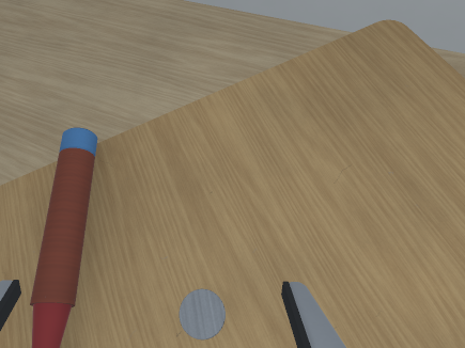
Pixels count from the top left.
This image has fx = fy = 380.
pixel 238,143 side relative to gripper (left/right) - Right.
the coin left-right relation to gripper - Right.
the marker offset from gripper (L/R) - 5 centimeters to the left.
